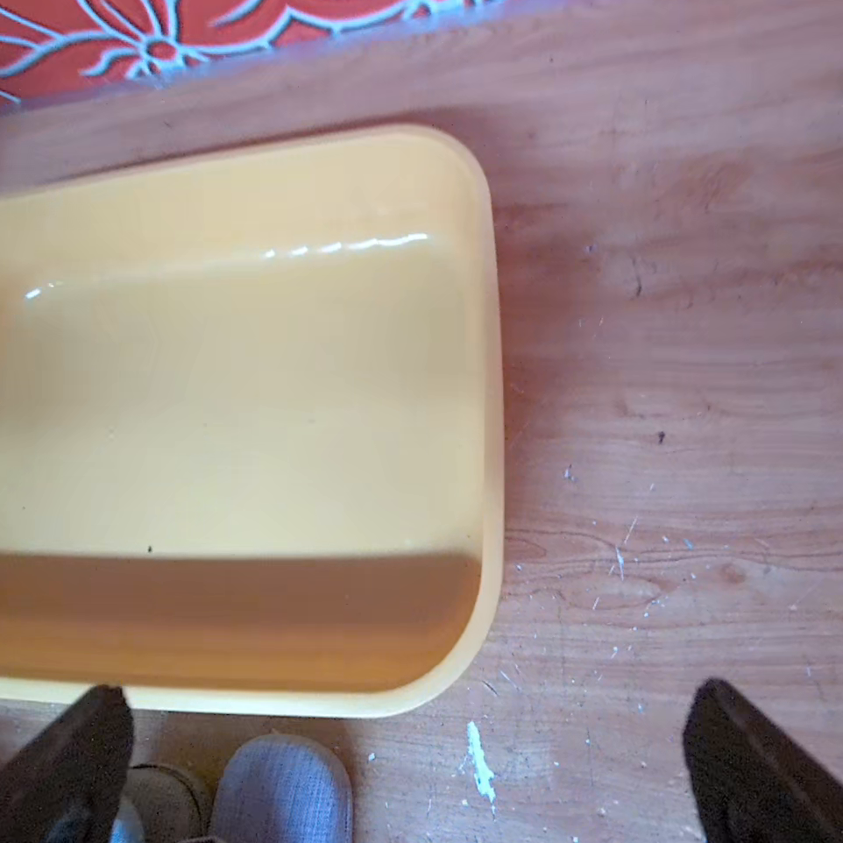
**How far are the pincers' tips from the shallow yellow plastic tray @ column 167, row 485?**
29.1 cm

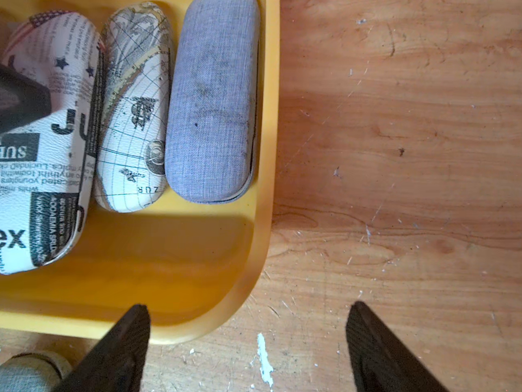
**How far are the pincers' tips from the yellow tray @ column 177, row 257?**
12.3 cm

